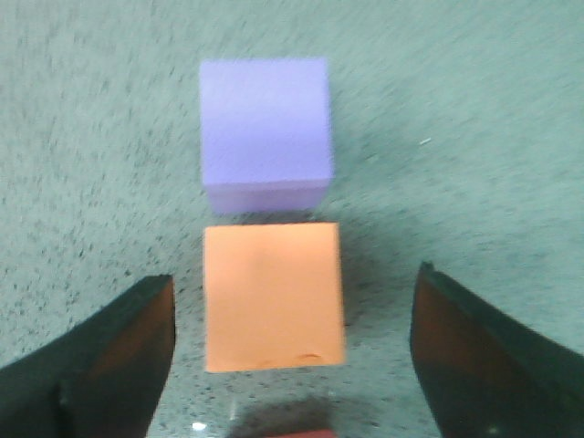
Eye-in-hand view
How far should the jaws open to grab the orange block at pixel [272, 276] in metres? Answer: 0.058
